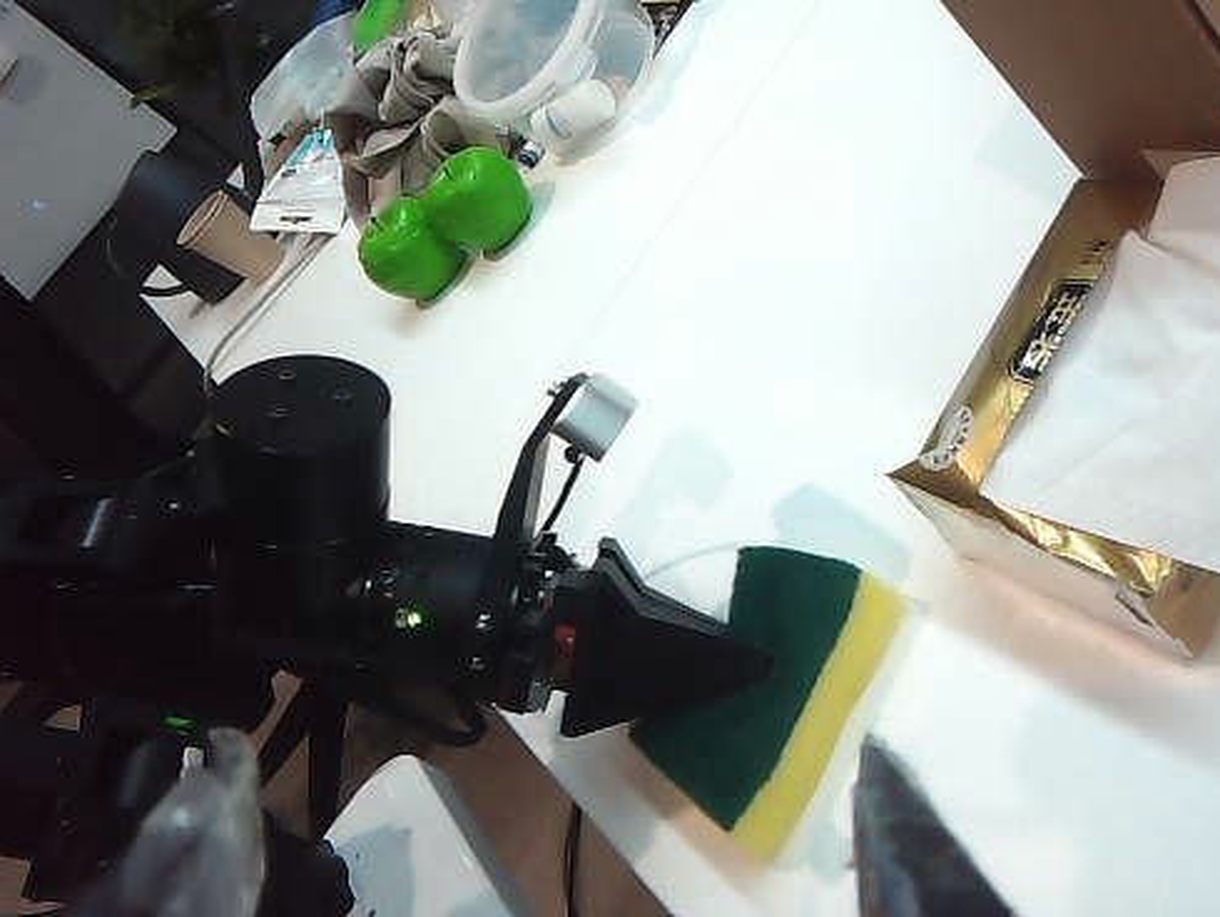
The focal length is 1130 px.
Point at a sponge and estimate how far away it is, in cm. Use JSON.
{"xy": [795, 696], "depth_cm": 41.8}
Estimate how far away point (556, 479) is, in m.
0.638
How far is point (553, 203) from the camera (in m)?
0.890
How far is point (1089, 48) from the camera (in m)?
0.348
